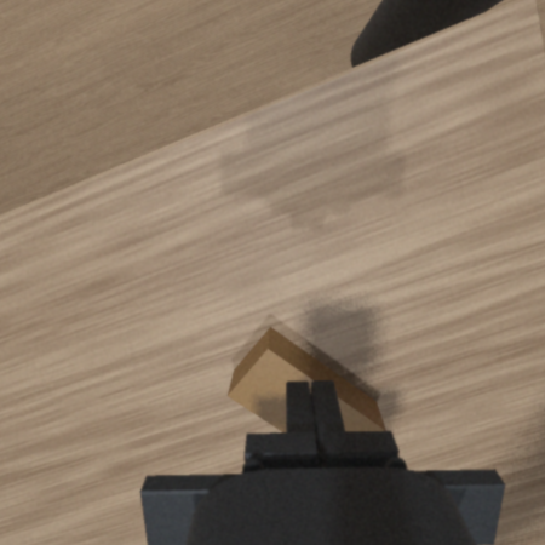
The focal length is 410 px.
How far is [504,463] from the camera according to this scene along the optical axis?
0.982 ft

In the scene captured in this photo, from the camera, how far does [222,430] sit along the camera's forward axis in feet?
0.98

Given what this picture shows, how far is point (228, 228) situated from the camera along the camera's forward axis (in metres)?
0.25

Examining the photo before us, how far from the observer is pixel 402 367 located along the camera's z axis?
278mm

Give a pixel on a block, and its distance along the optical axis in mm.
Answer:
[285, 365], 247 mm

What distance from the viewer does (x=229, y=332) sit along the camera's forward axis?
27.5 centimetres

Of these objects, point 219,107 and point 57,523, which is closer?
point 57,523

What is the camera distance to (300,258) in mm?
257

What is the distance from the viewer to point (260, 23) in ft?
2.50

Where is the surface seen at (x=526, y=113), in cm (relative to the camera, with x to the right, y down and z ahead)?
(14.3, -9.0, 22.5)

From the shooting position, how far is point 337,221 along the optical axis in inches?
9.80

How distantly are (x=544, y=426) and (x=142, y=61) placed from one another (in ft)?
2.78

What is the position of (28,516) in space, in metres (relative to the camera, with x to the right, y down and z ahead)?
(-0.194, 0.194, 0.333)

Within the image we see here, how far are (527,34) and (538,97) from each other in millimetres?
33

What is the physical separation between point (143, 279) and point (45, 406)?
12.6cm

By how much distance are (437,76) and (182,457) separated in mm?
306
